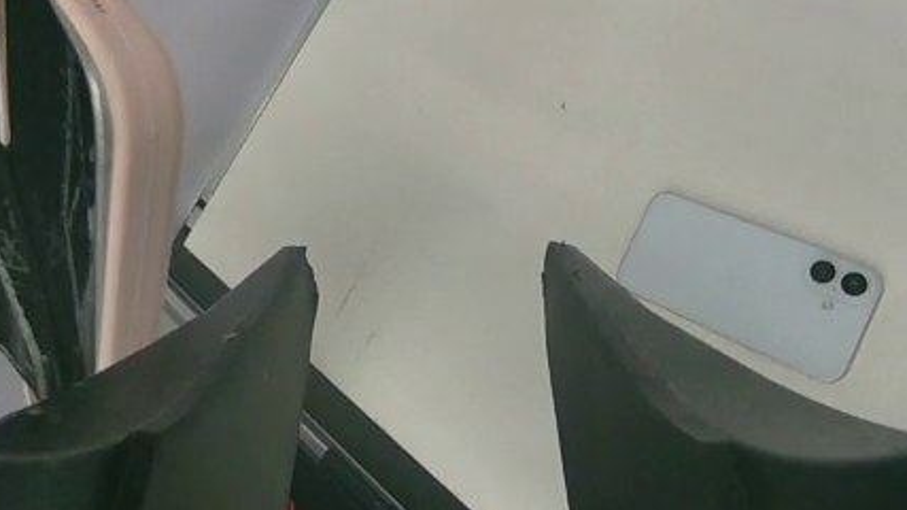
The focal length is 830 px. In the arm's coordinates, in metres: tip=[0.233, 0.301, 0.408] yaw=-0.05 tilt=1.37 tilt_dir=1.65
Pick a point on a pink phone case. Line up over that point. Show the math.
Pink phone case: pixel (137, 90)
Going straight down, the gripper lands at: (808, 462)
Error right in the image ≈ -0.020 m
Error up in the image ≈ 0.016 m
Image right, in the arm's axes = (cos(yaw), sin(yaw)) = (cos(-0.05), sin(-0.05)) = (0.999, -0.050)
Image up, in the arm's axes = (-sin(yaw), cos(yaw)) = (0.050, 0.999)
Move = error right * image right + error up * image up = -0.020 * (0.999, -0.050) + 0.016 * (0.050, 0.999) = (-0.019, 0.017) m
Goal = tip + move = (0.233, 0.301) + (-0.019, 0.017) = (0.214, 0.318) m
Distance to move = sqrt((-0.019)^2 + 0.017^2) = 0.025 m
Lined up already (within 0.02 m)? 0.025 >= 0.02, so no
